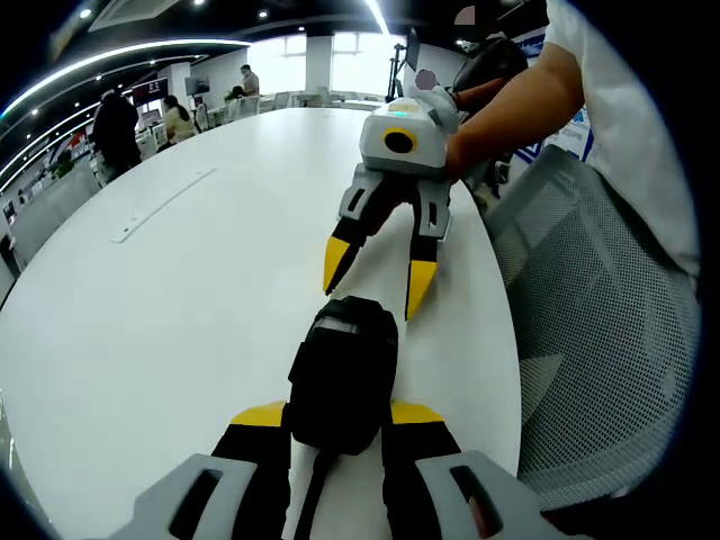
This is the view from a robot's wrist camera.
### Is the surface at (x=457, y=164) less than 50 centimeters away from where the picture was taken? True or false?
true

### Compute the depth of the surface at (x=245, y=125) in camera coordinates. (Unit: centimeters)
88.1 centimeters

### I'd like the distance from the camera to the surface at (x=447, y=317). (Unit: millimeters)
213 millimeters

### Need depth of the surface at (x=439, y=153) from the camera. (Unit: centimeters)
16.3 centimeters

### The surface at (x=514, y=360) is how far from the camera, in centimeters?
18.2 centimeters

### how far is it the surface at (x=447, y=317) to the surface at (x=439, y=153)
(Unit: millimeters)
149 millimeters

